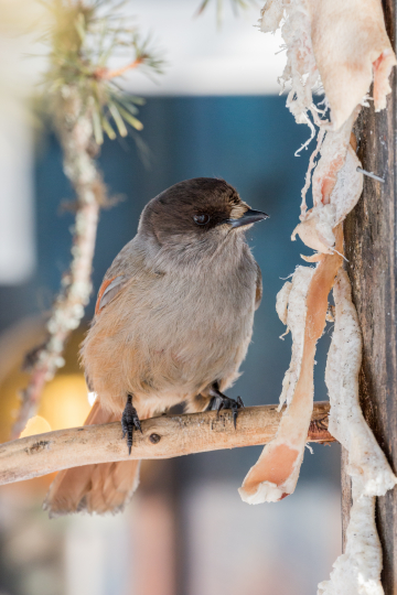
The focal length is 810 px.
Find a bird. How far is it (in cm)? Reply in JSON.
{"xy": [167, 326], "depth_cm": 38.1}
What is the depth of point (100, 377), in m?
0.406
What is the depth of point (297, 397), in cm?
29.7
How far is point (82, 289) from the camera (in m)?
0.473
